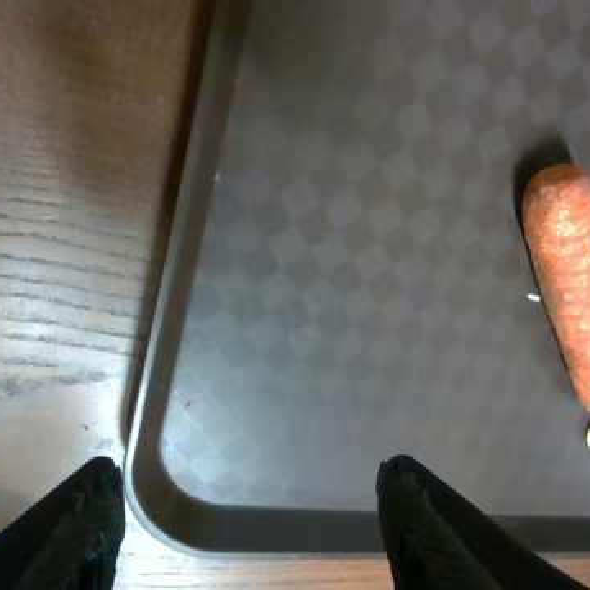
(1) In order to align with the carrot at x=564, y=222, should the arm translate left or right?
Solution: Right, I think.
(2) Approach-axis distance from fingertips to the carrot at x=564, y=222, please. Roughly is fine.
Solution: The carrot at x=564, y=222: 11 centimeters.
